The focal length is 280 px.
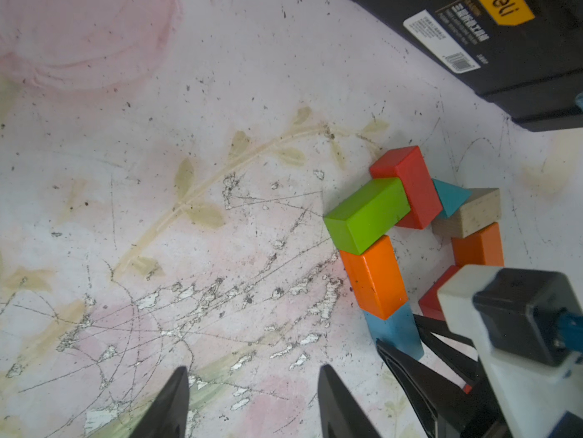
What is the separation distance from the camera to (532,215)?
39.4cm

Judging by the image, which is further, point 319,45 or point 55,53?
point 319,45

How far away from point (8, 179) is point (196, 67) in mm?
125

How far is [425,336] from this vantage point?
26.3cm

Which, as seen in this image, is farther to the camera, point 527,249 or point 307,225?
point 527,249

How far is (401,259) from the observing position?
287 millimetres

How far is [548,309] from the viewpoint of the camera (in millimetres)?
146

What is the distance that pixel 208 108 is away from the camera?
0.184m

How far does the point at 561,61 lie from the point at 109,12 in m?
0.321

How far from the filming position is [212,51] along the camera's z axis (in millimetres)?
183

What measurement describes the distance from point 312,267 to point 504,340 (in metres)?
0.123

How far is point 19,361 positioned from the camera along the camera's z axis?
5.53 inches

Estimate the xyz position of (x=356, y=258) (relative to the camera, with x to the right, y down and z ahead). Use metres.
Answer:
(0.049, 0.029, 0.229)

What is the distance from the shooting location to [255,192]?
0.676ft

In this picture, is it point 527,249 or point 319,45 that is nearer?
point 319,45

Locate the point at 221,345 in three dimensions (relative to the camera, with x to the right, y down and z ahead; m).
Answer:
(-0.053, 0.088, 0.201)

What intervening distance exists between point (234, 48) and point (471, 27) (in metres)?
0.176
